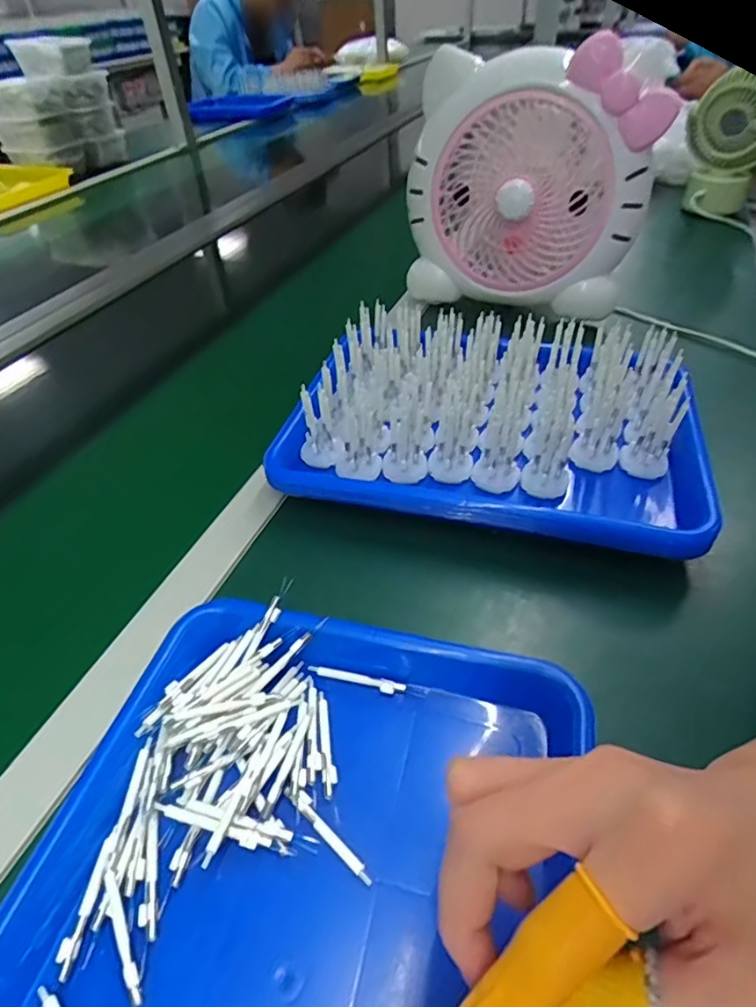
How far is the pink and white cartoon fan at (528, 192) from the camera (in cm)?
59.6
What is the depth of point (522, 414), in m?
0.426
